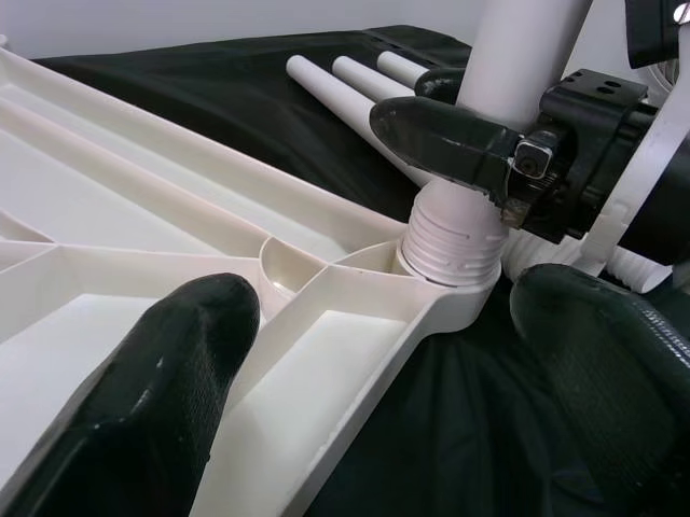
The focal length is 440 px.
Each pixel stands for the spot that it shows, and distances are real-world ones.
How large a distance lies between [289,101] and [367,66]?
0.458 feet

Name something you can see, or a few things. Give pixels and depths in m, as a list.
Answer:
- round corner socket (461, 308): 0.213 m

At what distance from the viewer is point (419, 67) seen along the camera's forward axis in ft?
1.57

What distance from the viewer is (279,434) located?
15.6 centimetres

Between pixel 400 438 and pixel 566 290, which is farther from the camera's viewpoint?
pixel 400 438

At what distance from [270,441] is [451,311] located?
4.09 inches

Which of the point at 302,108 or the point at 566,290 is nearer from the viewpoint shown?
the point at 566,290

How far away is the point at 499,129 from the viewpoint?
0.16 meters

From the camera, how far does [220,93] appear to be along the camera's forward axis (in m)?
0.42

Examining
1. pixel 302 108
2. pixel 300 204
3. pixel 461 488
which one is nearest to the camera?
pixel 461 488

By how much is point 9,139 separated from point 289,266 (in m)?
0.24

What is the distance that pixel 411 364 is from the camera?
0.662 ft

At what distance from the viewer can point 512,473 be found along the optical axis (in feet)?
0.55

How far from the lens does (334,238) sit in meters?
0.26

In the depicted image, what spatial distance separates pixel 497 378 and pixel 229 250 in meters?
0.15

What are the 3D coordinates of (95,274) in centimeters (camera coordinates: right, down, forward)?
(-11.5, 0.7, 19.7)

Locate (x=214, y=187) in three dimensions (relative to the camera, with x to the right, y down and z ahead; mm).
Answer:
(-89, -47, 289)

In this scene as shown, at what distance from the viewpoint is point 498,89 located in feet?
0.55
